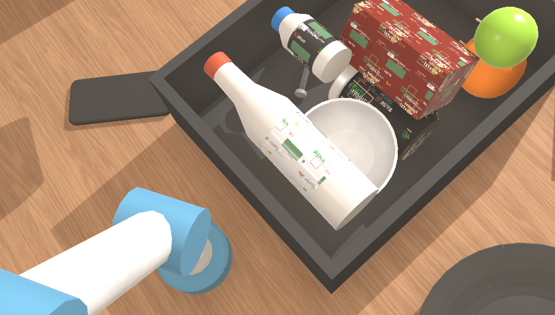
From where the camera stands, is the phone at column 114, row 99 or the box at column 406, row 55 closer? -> box
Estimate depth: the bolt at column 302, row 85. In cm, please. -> 69.4
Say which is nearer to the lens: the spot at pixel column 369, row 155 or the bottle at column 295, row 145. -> bottle at column 295, row 145
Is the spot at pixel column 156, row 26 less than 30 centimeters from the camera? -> no
